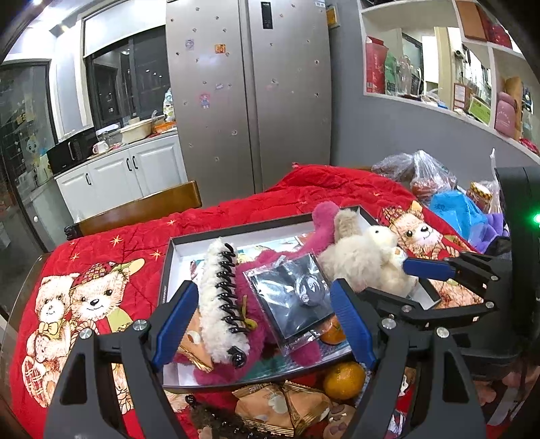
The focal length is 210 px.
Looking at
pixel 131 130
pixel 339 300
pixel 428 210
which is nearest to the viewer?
pixel 339 300

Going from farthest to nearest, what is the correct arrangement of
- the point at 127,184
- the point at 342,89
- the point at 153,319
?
the point at 127,184
the point at 342,89
the point at 153,319

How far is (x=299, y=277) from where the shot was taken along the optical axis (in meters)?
0.182

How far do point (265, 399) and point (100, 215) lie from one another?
59.6 cm

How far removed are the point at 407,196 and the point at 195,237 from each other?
0.450 m

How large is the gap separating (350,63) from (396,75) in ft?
1.008

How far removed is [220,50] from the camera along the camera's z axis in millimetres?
749

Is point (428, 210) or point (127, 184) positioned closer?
point (428, 210)

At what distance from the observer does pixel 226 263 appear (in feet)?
0.598

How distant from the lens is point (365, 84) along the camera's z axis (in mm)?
784

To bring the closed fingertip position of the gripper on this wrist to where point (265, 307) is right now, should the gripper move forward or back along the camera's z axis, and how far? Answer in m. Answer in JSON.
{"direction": "forward", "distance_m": 0.029}

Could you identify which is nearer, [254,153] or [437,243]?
[437,243]

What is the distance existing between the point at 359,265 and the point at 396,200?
315 millimetres

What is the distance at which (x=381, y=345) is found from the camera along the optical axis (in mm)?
62

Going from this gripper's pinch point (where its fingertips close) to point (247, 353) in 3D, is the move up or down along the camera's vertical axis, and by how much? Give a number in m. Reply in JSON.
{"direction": "down", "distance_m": 0.046}

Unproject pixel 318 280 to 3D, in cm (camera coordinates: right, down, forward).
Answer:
(5.0, 5.1, 18.5)

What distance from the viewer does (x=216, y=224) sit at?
0.368 m

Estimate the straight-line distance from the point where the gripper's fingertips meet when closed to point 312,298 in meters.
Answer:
0.066

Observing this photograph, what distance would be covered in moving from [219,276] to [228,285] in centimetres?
1.1

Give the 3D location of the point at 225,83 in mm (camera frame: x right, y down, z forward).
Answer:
(-202, -728, 866)

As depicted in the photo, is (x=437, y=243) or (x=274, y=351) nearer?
(x=274, y=351)

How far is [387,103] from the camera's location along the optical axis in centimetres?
70.3

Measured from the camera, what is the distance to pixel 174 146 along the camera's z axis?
1.346 m

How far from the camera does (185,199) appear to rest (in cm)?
49.9

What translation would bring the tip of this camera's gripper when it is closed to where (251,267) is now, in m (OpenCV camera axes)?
(-0.013, 0.006, 0.072)

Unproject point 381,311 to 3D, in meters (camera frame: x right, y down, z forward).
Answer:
(0.080, 0.058, 0.117)

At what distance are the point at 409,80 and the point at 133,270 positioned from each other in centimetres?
119.5
